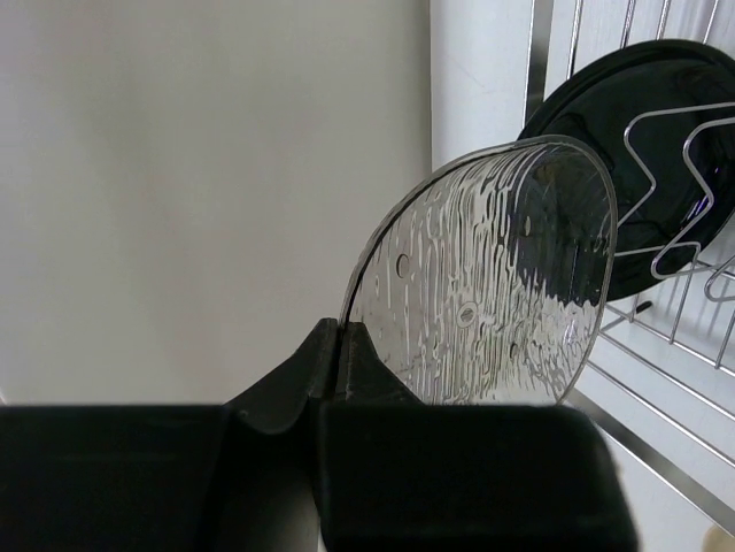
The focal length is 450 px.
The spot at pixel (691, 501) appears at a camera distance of 23 cm.
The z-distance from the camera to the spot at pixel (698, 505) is 23 cm.
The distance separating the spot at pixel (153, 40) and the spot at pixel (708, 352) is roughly 53 cm.
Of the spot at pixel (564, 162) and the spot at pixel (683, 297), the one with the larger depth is the spot at pixel (683, 297).
